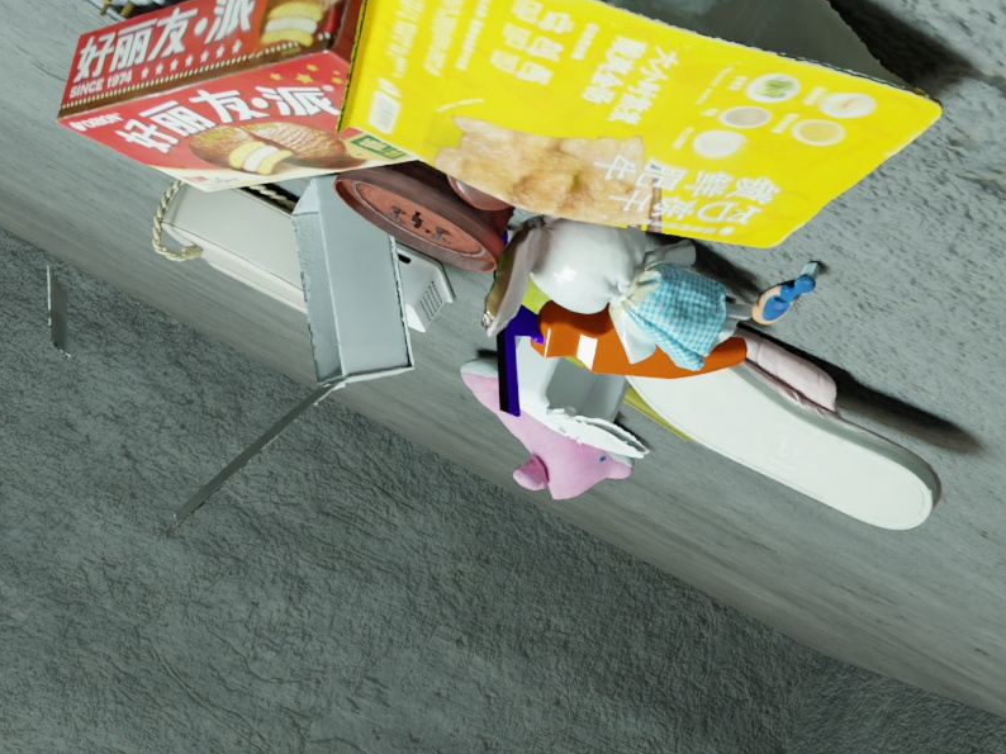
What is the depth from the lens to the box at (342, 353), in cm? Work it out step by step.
Edges: (316, 177), (172, 535)
Real size across the view ≈ 31.2 cm
Size in the image = sqrt((316 - 172)^2 + (535 - 177)^2) = 386 px
Focal length ≈ 1160 px
Depth = focal length * real size / size in the image = 1160 * 31.2 / 386 = 93.8 cm
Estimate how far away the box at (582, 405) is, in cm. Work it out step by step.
Edges: (518, 394), (648, 449)
Real size across the view ≈ 12.7 cm
Size in the image = sqrt((648 - 518)^2 + (449 - 394)^2) = 141 px
Depth = focal length * real size / size in the image = 1160 * 12.7 / 141 = 104.5 cm
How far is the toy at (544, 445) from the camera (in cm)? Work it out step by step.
Edges: (467, 361), (622, 479)
Real size across the view ≈ 24.0 cm
Size in the image = sqrt((622 - 467)^2 + (479 - 361)^2) = 195 px
Depth = focal length * real size / size in the image = 1160 * 24.0 / 195 = 142.8 cm
